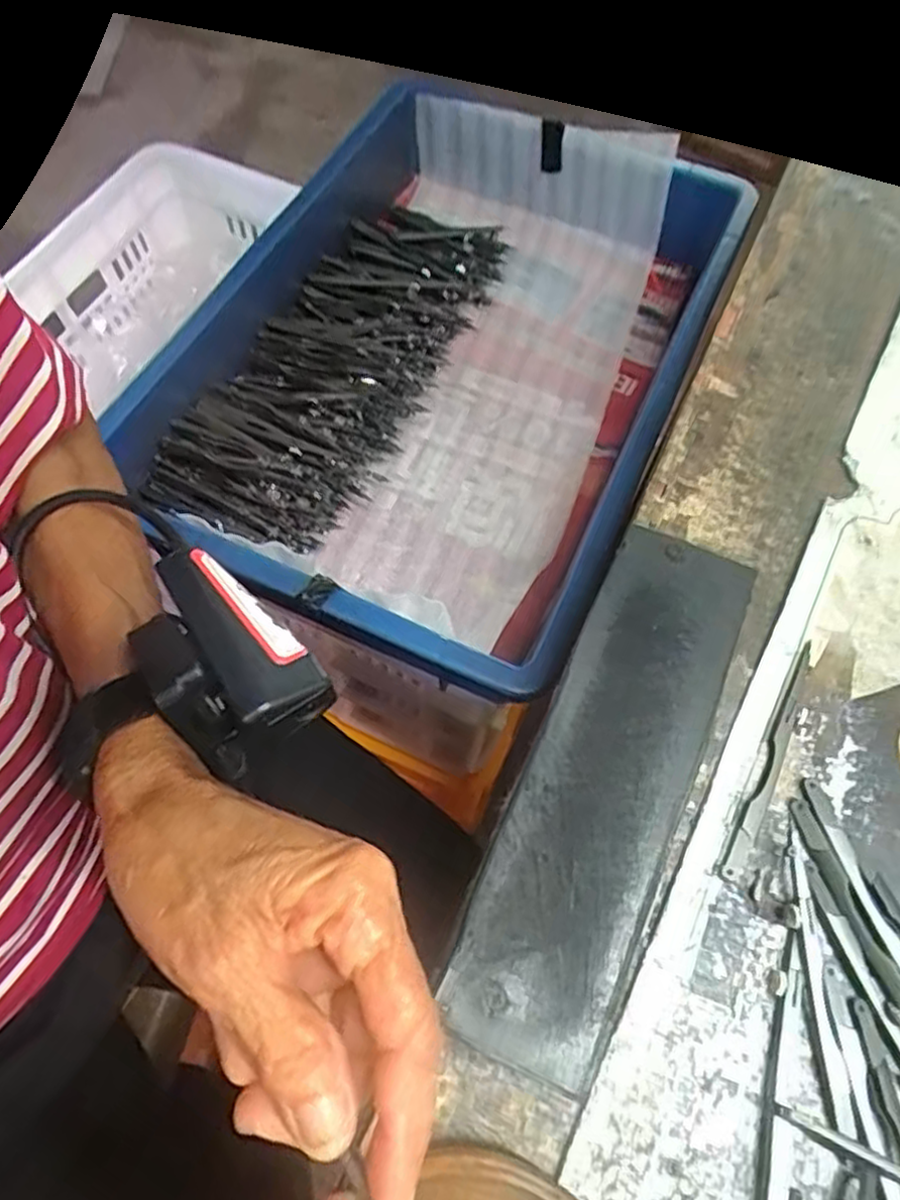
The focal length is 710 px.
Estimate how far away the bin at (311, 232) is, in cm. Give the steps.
Endpoints: (684, 163), (452, 685)
Physical span ≈ 36.9 cm
Span in pixels = sqrt((684 - 452)^2 + (685 - 163)^2) = 571 px
Distance = focal length * physical span / span in pixels = 710 * 36.9 / 571 = 45.9 cm
